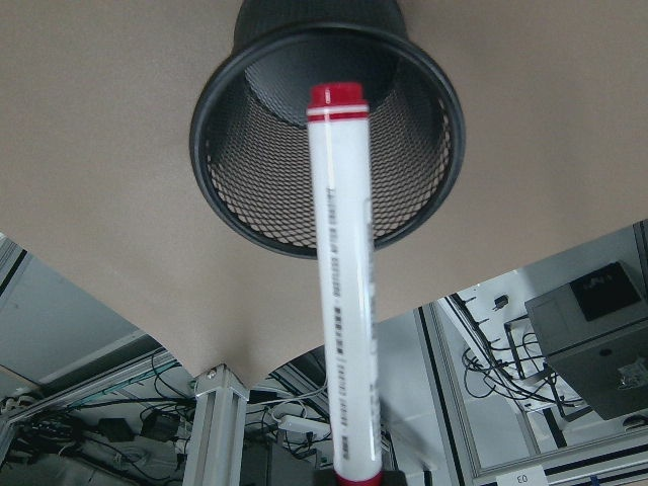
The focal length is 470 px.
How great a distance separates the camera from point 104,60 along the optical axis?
0.236m

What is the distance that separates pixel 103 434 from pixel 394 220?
2213 millimetres

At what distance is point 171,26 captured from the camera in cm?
22.7

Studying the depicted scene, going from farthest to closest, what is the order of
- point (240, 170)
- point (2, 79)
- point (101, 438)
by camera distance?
point (101, 438) → point (2, 79) → point (240, 170)

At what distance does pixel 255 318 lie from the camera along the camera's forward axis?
0.375 m

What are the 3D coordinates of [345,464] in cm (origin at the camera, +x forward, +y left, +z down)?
(12.8, -0.6, 6.0)

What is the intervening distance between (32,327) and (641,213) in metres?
1.879

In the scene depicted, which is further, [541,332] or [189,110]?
[541,332]

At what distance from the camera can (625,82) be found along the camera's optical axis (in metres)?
0.256

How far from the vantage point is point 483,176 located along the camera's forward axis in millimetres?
295

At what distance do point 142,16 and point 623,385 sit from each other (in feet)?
5.708

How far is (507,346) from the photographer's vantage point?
1713 millimetres

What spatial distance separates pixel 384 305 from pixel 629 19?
0.238m

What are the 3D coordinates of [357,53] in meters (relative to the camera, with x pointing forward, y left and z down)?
(0.238, -0.017, -0.097)

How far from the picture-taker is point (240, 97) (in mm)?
223

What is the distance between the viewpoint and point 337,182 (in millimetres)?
102

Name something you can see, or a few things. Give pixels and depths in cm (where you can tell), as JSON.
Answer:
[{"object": "black mesh cup", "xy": [253, 143]}, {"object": "red pen", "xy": [344, 272], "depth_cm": 10.9}]

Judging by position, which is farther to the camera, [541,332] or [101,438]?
[101,438]
